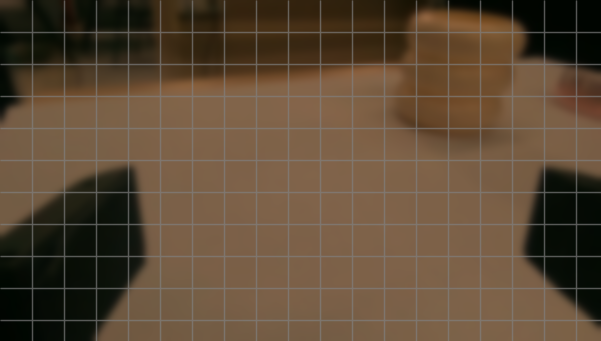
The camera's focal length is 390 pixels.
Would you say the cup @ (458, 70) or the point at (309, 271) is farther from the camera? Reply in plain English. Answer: That would be the cup @ (458, 70).
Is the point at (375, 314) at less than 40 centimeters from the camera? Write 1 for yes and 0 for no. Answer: 1
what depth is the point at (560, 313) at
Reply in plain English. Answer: That's 19.0 centimeters.
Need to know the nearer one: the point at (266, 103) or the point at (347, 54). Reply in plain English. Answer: The point at (266, 103).
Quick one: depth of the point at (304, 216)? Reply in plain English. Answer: 24.5 centimeters or so.
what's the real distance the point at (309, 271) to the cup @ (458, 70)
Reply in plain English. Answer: Just about 23.7 centimeters.
